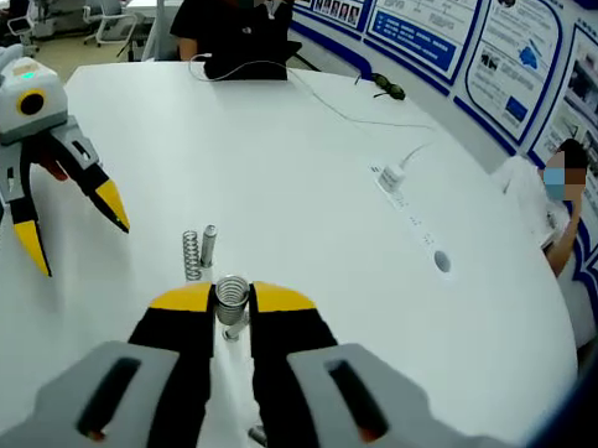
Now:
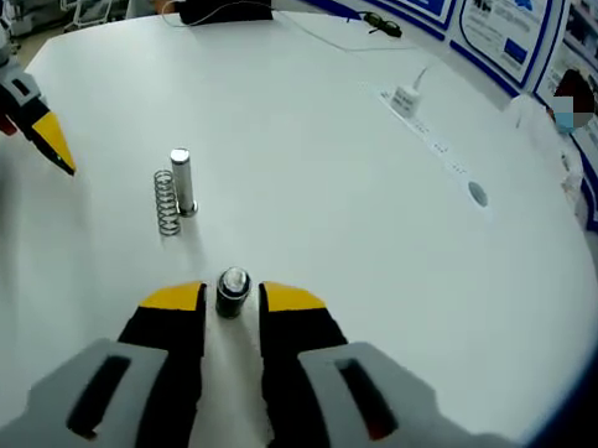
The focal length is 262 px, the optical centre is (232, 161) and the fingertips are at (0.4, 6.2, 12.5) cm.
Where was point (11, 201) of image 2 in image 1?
[56, 234]
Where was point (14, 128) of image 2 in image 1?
[65, 175]
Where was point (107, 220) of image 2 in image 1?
[143, 264]
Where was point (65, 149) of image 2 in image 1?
[122, 212]
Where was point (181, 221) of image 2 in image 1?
[202, 271]
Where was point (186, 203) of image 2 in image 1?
[206, 258]
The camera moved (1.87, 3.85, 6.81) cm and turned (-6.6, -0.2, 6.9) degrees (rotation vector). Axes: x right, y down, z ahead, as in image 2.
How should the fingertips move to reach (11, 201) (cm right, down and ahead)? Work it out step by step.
Same point in image 1: (56, 234)
Lens distortion: too large to triangulate
Depth by eye ≈ 17.6 cm
Right of the camera ≈ -20.5 cm
Down from the camera ≈ 3.7 cm
Offset = (right, down, depth) - fingertips = (-20.5, 3.7, 17.6) - (0.4, 6.2, 12.5) = (-20.9, -2.5, 5.1) cm
If I closed now, would that point be between the fingertips? no
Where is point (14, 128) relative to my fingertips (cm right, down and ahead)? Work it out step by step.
Same point in image 1: (65, 175)
Lens distortion: too large to triangulate
Depth by eye ≈ 18.7 cm
Right of the camera ≈ -21.3 cm
Down from the camera ≈ -3.3 cm
Offset = (right, down, depth) - fingertips = (-21.3, -3.3, 18.7) - (0.4, 6.2, 12.5) = (-21.7, -9.5, 6.2) cm
If I closed now, would that point be between the fingertips? no
